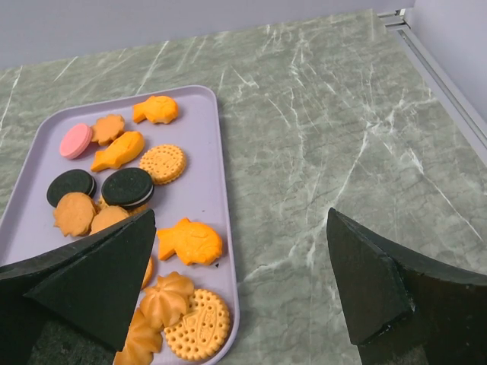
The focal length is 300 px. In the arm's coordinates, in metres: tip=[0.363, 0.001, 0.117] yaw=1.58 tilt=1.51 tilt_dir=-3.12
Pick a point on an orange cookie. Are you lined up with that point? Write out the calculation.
Orange cookie: pixel (74, 212)
Going straight down, the gripper lands at: (261, 286)
Offset right in the picture ≈ -0.169 m
Offset up in the picture ≈ 0.065 m
Picture right, in the arm's axes = (cos(yaw), sin(yaw)) = (cos(1.58), sin(1.58)) = (-0.009, 1.000)
Picture up, in the arm's axes = (-sin(yaw), cos(yaw)) = (-1.000, -0.009)
Move = offset right * picture right + offset up * picture up = -0.169 * (-0.009, 1.000) + 0.065 * (-1.000, -0.009) = (-0.063, -0.170) m
Target = tip + move = (0.363, 0.001) + (-0.063, -0.170) = (0.300, -0.169) m
Distance to move = sqrt((-0.063)^2 + (-0.170)^2) = 0.181 m
Lined up (within 0.02 m)? 0.181 >= 0.02, so no
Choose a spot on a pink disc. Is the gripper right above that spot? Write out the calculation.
Pink disc: pixel (77, 140)
Going straight down, the gripper lands at: (261, 286)
Offset right in the picture ≈ -0.202 m
Offset up in the picture ≈ 0.160 m
Picture right, in the arm's axes = (cos(yaw), sin(yaw)) = (cos(1.58), sin(1.58)) = (-0.009, 1.000)
Picture up, in the arm's axes = (-sin(yaw), cos(yaw)) = (-1.000, -0.009)
Move = offset right * picture right + offset up * picture up = -0.202 * (-0.009, 1.000) + 0.160 * (-1.000, -0.009) = (-0.158, -0.203) m
Target = tip + move = (0.363, 0.001) + (-0.158, -0.203) = (0.205, -0.202) m
Distance to move = sqrt((-0.158)^2 + (-0.203)^2) = 0.257 m
Lined up (within 0.02 m)? 0.257 >= 0.02, so no
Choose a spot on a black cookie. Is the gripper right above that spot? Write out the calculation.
Black cookie: pixel (77, 180)
Going straight down, the gripper lands at: (261, 286)
Offset right in the picture ≈ -0.183 m
Offset up in the picture ≈ 0.104 m
Picture right, in the arm's axes = (cos(yaw), sin(yaw)) = (cos(1.58), sin(1.58)) = (-0.009, 1.000)
Picture up, in the arm's axes = (-sin(yaw), cos(yaw)) = (-1.000, -0.009)
Move = offset right * picture right + offset up * picture up = -0.183 * (-0.009, 1.000) + 0.104 * (-1.000, -0.009) = (-0.102, -0.184) m
Target = tip + move = (0.363, 0.001) + (-0.102, -0.184) = (0.261, -0.183) m
Distance to move = sqrt((-0.102)^2 + (-0.184)^2) = 0.210 m
Lined up (within 0.02 m)? 0.210 >= 0.02, so no
